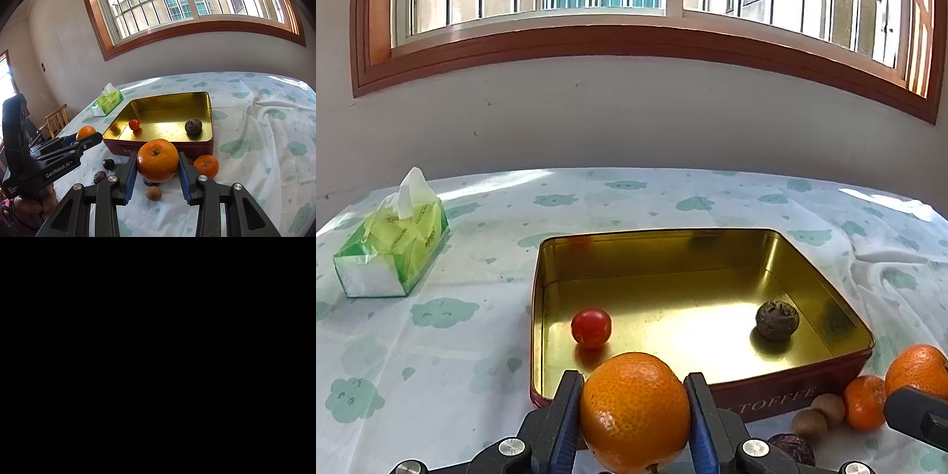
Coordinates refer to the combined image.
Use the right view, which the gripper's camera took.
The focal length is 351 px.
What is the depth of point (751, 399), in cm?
19.5
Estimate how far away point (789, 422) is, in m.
0.21
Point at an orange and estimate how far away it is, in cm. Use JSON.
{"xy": [635, 412], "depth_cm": 9.5}
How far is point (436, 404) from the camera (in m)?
0.21
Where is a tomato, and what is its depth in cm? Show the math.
Pixel: (591, 327)
Edges: (571, 328), (611, 328)
Size in pixels = 611 - 571 = 40 px
Physical size ≈ 2.9 cm
Depth = focal length * physical size / size in pixels = 351 * 2.9 / 40 = 25.4 cm
